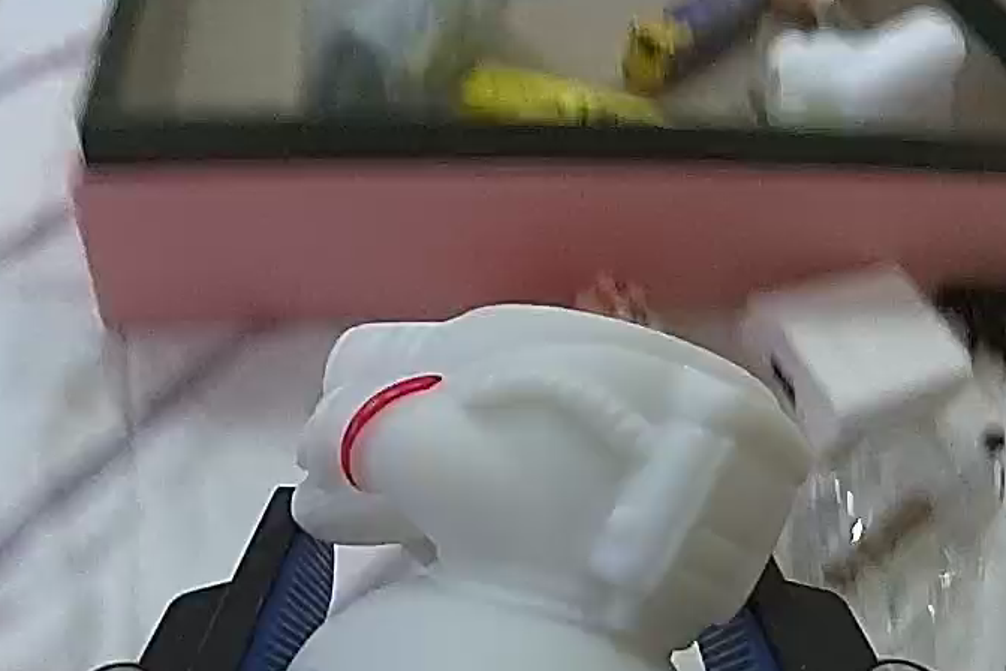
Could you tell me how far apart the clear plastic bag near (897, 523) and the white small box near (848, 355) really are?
4.1 cm
